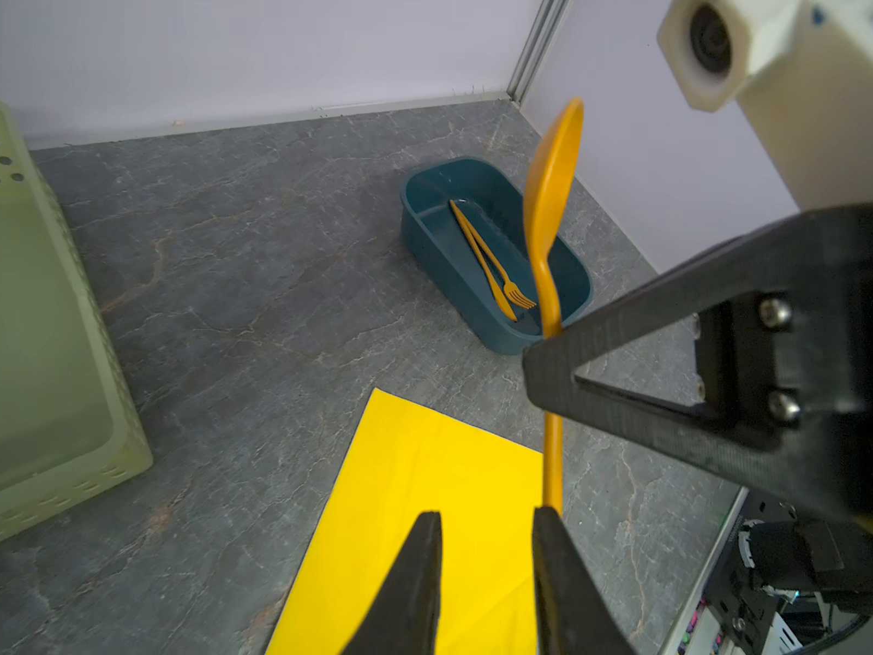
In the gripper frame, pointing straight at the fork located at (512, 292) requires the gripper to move down.
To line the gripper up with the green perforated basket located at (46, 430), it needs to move 0.309 m to the left.
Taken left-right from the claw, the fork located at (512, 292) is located 0.047 m to the right.
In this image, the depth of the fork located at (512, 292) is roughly 0.488 m.
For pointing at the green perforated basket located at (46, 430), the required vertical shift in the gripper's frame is down.
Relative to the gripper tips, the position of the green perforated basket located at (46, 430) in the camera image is higher.
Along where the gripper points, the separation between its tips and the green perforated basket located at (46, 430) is 0.147 m.
